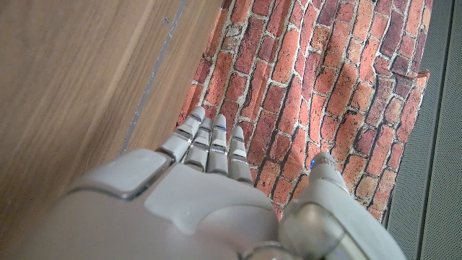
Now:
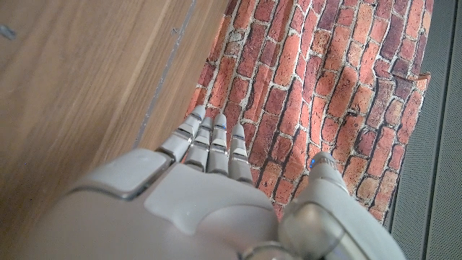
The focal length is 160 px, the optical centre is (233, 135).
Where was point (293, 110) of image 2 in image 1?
[292, 108]
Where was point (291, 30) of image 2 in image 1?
[290, 25]
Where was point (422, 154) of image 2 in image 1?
[419, 153]
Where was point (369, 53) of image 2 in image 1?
[369, 49]
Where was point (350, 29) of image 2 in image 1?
[350, 25]
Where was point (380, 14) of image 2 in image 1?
[380, 9]
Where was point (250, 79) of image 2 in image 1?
[247, 76]
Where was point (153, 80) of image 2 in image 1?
[143, 74]
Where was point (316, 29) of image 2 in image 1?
[315, 24]
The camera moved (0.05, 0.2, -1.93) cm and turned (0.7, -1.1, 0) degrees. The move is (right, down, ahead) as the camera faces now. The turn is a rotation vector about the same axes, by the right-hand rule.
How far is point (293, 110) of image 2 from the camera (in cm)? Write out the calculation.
In image 1: (292, 108)
Lens distortion: small
Corrected for the turn = (292, 108) rotated by (-0.7, 1.1, 0) degrees = (295, 110)
Disparity in x = 295 - 293 = 2 px, too small to triangulate
Depth ≈ 57.3 cm
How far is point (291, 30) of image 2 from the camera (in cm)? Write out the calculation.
In image 1: (290, 25)
Lens distortion: small, but non-square pixels can throw off triangulation
Depth ≈ 58.4 cm
